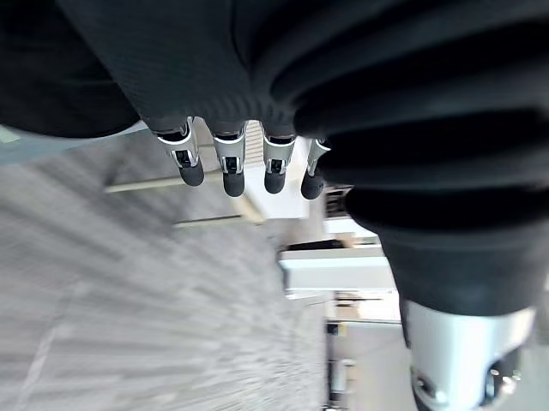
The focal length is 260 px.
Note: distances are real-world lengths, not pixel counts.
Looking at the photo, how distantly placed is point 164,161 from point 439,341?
0.959m

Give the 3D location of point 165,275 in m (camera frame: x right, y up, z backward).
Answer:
(-0.412, -0.220, -0.927)

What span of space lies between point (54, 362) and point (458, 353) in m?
0.830

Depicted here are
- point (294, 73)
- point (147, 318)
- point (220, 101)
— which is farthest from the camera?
point (147, 318)

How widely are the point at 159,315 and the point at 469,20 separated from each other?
3.425ft

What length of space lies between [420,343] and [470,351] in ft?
0.081

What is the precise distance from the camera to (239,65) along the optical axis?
0.225 feet

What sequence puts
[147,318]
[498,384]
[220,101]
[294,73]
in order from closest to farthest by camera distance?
[294,73] < [220,101] < [498,384] < [147,318]

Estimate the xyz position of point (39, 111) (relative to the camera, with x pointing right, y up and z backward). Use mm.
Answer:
(-166, 70, -178)

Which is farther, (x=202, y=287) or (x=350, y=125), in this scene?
(x=202, y=287)

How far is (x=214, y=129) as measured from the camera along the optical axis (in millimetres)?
133

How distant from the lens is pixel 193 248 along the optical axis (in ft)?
3.396

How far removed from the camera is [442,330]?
134mm

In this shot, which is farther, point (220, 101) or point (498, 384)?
point (498, 384)

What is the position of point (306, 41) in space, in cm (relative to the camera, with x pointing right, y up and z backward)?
(0.5, 3.6, -5.4)

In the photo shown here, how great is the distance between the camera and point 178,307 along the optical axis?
38.41 inches

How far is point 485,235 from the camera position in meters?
0.072

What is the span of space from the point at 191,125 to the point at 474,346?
178mm

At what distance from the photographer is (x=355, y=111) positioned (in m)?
0.061

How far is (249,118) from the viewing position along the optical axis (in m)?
0.094

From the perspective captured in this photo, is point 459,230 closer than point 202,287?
Yes

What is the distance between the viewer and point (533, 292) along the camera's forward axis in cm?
9.7
